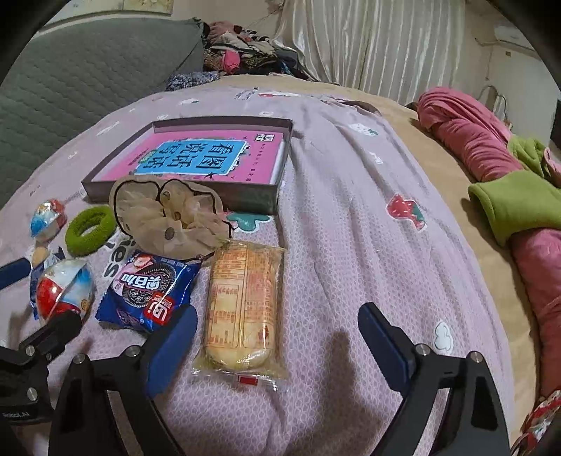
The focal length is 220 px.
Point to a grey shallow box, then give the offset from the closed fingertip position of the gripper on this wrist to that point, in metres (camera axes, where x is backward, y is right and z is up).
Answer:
(245,198), offset (-0.085, -0.034, 0.084)

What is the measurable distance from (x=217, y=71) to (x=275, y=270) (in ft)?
5.756

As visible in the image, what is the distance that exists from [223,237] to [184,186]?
2.43 inches

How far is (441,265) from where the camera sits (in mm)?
180

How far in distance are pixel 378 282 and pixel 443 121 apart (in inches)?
29.84

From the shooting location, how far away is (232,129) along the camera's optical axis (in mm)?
364

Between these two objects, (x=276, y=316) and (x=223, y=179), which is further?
(x=223, y=179)

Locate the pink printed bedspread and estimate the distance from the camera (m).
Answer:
[351,246], 0.189 m

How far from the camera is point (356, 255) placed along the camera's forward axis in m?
0.182

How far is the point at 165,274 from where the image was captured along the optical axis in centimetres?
13.1

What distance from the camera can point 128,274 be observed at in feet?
0.414

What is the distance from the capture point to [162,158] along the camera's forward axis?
0.296 meters

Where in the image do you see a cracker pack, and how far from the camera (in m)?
[242,308], 0.119 m

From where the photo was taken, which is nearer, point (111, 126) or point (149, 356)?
point (149, 356)

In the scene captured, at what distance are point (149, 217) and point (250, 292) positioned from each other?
0.095 meters

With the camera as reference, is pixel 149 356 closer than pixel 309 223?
Yes

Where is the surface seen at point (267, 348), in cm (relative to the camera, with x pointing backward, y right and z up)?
(-10.8, -0.6, -5.6)

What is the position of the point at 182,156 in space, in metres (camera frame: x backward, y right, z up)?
(-0.296, -0.151, 0.139)

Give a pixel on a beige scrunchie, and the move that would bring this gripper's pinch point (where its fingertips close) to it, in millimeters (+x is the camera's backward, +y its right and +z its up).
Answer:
(164, 217), offset (-16, -87, 57)

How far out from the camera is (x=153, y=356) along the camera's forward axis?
6.2 centimetres

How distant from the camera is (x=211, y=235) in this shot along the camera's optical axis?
163 millimetres
